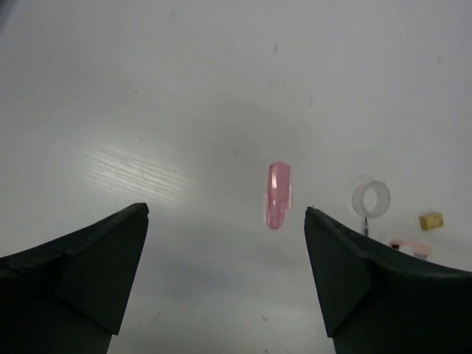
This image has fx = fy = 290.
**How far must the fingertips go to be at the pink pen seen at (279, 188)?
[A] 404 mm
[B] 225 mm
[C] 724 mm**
[B] 225 mm

